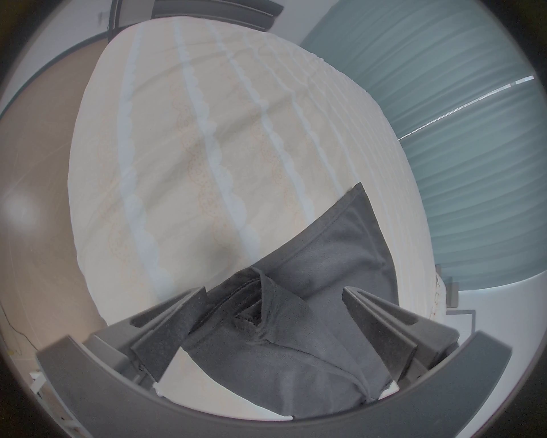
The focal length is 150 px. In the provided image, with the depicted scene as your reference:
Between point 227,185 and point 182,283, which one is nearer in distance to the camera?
point 182,283

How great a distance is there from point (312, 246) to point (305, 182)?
7.5 cm

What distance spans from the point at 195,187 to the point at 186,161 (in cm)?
2.5

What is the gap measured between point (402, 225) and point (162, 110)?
1.843 ft

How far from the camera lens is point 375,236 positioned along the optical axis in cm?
22.3

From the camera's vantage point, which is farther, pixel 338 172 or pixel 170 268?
pixel 338 172

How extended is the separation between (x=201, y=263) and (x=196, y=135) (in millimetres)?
112

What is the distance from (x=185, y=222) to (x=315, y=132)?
0.725 feet

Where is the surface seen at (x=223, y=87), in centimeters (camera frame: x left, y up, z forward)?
(6.2, 16.2, 14.1)

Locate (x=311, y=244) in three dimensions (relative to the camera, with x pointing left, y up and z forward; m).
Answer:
(-0.042, -0.028, 0.155)

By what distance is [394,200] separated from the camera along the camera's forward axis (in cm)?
34.9

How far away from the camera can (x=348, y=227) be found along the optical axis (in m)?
0.189

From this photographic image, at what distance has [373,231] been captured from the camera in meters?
0.223

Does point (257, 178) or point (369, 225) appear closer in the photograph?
point (257, 178)

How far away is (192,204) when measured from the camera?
10.8cm

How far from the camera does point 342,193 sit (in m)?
0.207

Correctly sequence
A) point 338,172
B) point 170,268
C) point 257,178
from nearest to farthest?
1. point 170,268
2. point 257,178
3. point 338,172

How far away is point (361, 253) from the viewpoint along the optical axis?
0.633ft

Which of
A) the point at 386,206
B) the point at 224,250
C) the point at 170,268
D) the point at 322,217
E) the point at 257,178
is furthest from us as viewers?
the point at 386,206

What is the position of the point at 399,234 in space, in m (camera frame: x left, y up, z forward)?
(-0.342, -0.042, 0.324)

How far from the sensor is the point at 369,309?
0.060 m

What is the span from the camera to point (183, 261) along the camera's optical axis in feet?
0.318

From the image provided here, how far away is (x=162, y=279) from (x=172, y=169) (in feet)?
0.277
